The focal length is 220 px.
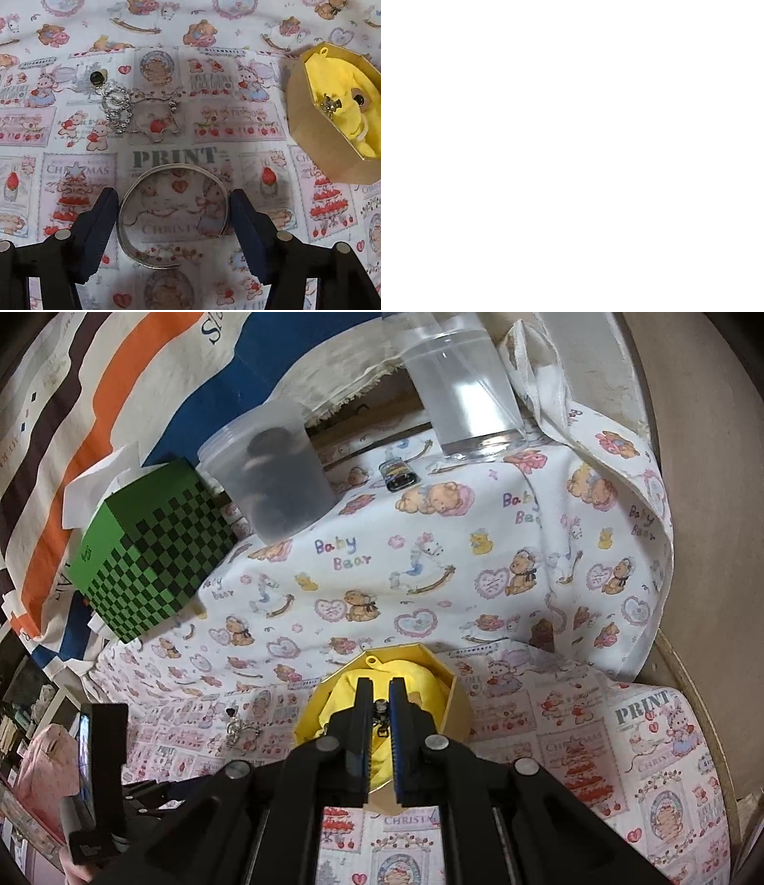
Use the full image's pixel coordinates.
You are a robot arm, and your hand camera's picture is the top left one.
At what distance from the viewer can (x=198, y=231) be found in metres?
0.122

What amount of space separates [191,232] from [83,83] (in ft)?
0.448

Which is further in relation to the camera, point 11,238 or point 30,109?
point 30,109

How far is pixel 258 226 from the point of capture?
0.272 feet

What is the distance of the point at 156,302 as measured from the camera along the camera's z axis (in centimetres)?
10.3

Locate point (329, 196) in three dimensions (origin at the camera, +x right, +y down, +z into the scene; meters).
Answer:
(0.105, 0.033, 0.138)

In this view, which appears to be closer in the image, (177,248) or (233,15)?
(177,248)

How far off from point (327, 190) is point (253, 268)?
0.102m

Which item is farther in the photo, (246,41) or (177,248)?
(246,41)

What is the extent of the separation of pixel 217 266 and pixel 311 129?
10.7 centimetres

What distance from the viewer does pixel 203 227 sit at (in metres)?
0.123

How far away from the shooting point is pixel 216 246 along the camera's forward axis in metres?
0.119

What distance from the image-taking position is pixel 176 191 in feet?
0.425

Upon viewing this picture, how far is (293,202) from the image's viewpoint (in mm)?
134

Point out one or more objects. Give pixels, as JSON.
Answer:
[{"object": "thin silver bangle", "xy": [172, 218]}]

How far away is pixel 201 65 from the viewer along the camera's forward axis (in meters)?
0.168

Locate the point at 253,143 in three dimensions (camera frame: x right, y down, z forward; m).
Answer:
(0.044, -0.008, 0.148)

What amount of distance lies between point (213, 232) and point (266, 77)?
0.136 metres
